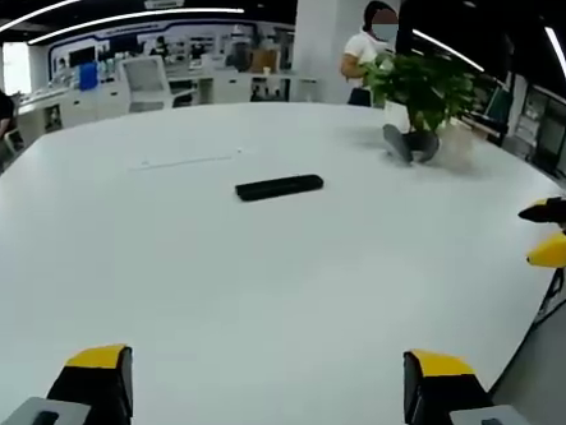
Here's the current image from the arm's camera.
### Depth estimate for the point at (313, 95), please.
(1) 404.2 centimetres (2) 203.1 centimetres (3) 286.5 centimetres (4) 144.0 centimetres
(3) 286.5 centimetres

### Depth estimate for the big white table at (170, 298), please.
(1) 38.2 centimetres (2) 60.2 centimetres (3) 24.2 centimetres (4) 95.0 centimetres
(3) 24.2 centimetres

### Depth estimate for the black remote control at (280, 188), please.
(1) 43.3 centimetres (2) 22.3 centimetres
(1) 43.3 centimetres

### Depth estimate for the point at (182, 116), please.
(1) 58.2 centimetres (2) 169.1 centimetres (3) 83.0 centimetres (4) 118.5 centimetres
(3) 83.0 centimetres

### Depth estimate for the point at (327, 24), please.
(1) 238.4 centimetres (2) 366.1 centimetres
(1) 238.4 centimetres

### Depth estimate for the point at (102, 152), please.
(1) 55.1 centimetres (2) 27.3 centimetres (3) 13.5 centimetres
(1) 55.1 centimetres

